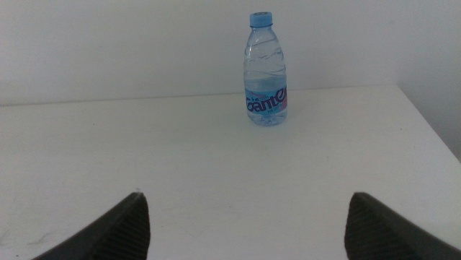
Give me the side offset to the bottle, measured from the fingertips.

4.2 cm right

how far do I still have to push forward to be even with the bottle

37.0 cm

